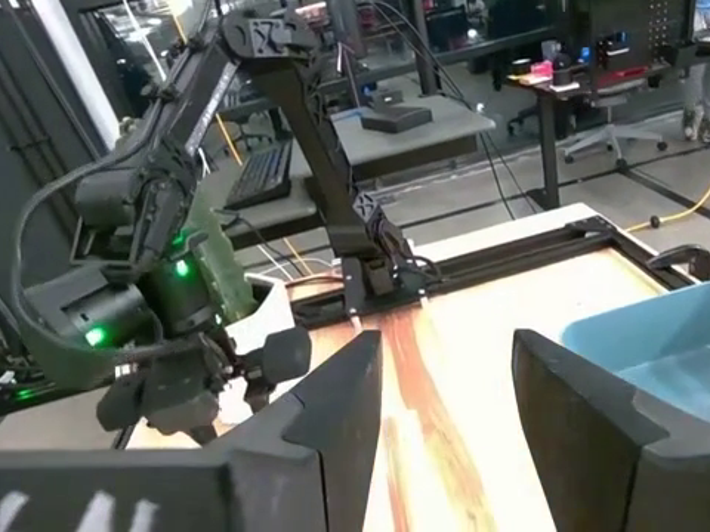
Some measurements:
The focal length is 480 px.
The camera sees the spot at pixel column 667, row 222 at a depth of 2.3 m.
From where the picture was taken, the spot at pixel column 141, row 70 is about 3.4 m away.
The range from the camera to the spot at pixel column 237, row 374 is 0.4 m.
Depth comparison of the spot at pixel column 420, row 105 and the spot at pixel column 620, row 160: the farther is the spot at pixel column 620, row 160.
The actual distance between the spot at pixel column 55, row 107 and the spot at pixel column 108, row 99 is close to 0.4 m.
The distance between the lens and the spot at pixel column 108, row 99 is 3.2 m.
